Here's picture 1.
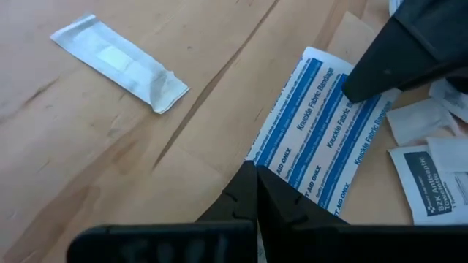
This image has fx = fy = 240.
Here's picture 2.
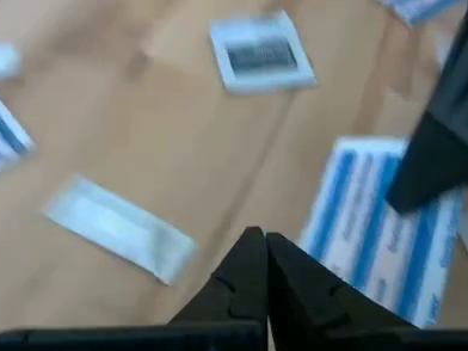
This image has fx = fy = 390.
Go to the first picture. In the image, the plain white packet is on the left.
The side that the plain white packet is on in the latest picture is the left.
